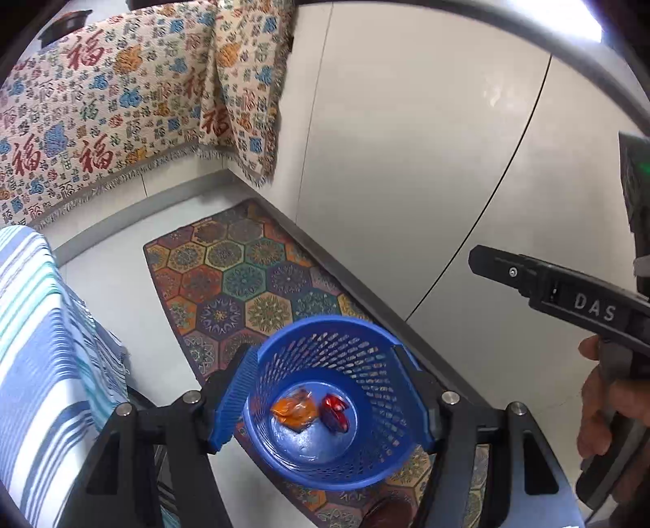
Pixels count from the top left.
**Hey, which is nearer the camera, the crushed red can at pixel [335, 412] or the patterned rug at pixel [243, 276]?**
crushed red can

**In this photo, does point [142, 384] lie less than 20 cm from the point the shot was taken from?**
no

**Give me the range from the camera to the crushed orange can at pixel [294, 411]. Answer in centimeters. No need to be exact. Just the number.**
45

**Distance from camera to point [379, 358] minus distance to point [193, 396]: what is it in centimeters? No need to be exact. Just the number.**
32

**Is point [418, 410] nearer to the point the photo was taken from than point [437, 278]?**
yes

